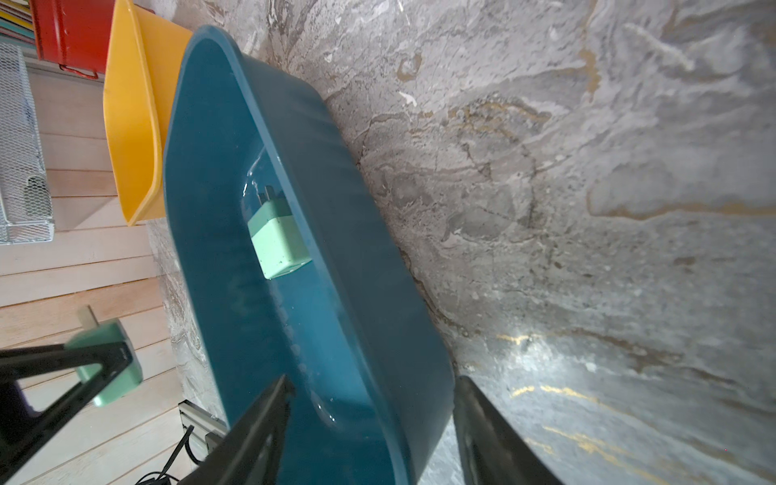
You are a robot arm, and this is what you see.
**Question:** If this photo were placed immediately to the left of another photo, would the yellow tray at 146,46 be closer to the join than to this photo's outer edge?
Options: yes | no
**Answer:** no

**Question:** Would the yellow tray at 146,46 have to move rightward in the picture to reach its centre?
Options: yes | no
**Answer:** yes

